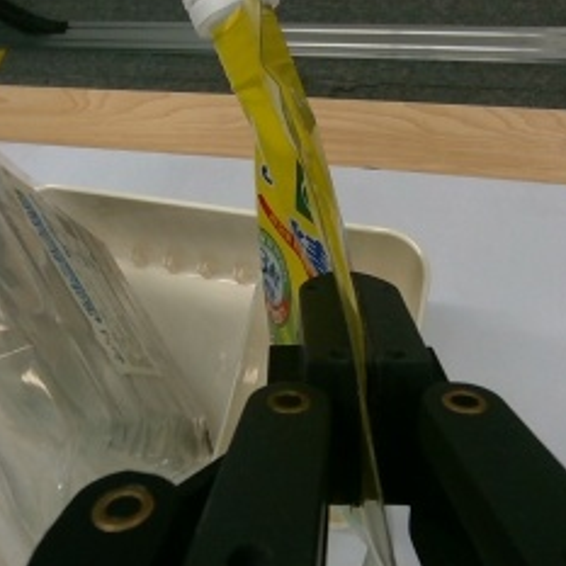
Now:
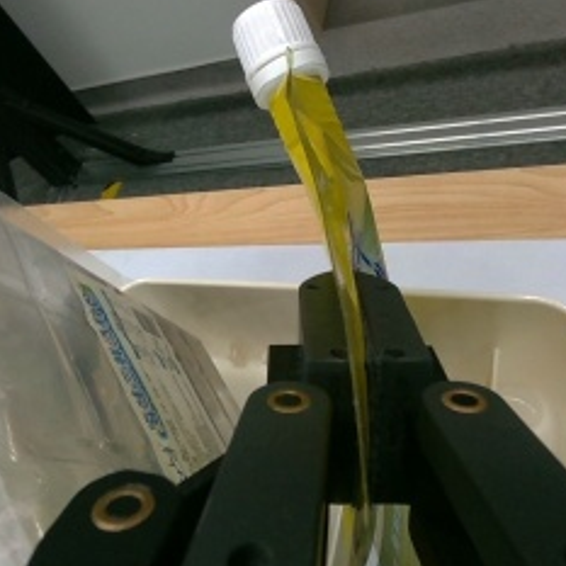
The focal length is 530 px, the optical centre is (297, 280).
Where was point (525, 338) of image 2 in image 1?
[380, 259]
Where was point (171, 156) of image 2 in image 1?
[63, 27]
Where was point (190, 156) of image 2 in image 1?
[86, 29]
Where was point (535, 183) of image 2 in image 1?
[415, 119]
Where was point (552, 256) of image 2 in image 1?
[417, 188]
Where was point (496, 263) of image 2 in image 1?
[372, 190]
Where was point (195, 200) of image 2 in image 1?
[97, 97]
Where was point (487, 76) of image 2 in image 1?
out of view
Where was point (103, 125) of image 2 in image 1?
out of view
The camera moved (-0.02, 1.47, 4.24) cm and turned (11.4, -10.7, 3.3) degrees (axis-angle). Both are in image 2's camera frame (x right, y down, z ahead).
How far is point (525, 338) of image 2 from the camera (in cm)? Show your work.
Same point in image 1: (380, 259)
Lens distortion: small
Corrected for the turn = (380, 259) rotated by (-11.4, 10.7, -3.3) degrees = (489, 359)
Disparity in x = 489 - 525 = -36 px
Pixels from centre = 489 - 297 = 192 px
Depth = (focal length · move right - pixels from centre · move ahead) / disparity = (530 · (-0.02) - 192 · 4.24) / (-36) = (-10.6 - 814.08) / (-36) = -824.68 / (-36) = 22.9 cm
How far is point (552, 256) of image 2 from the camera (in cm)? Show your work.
Same point in image 1: (417, 188)
Lens distortion: small
Corrected for the turn = (417, 188) rotated by (-11.4, 10.7, -3.3) degrees = (521, 282)
Disparity in x = 521 - 552 = -31 px
Pixels from centre = 521 - 297 = 224 px
Depth = (focal length · move right - pixels from centre · move ahead) / disparity = (530 · (-0.02) - 224 · 4.24) / (-31) = (-10.6 - 949.76) / (-31) = -960.36 / (-31) = 31.0 cm
